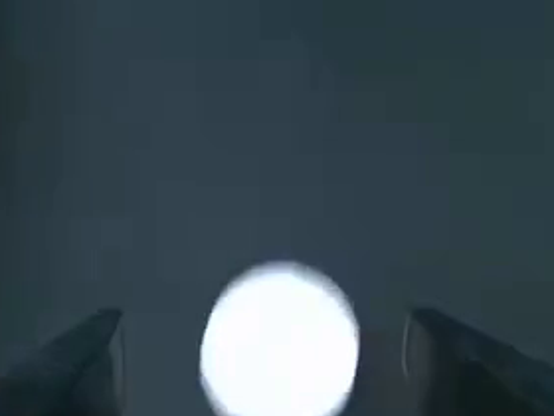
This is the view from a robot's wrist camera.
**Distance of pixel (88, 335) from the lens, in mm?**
91mm

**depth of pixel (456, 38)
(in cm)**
28.2cm

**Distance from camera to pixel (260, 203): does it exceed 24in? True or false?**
false

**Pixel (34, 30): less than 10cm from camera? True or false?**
false

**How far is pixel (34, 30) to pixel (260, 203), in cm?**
14.7cm

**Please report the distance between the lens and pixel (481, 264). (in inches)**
10.1in

